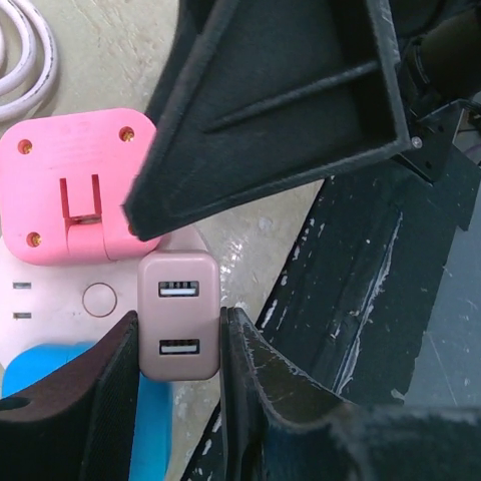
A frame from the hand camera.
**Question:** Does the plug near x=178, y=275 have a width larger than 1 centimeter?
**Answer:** Yep

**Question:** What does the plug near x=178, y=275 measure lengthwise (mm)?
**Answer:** About 40 millimeters

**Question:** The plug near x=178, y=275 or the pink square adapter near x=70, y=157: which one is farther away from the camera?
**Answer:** The pink square adapter

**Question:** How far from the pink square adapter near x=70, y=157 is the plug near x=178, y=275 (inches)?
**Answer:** About 2.6 inches

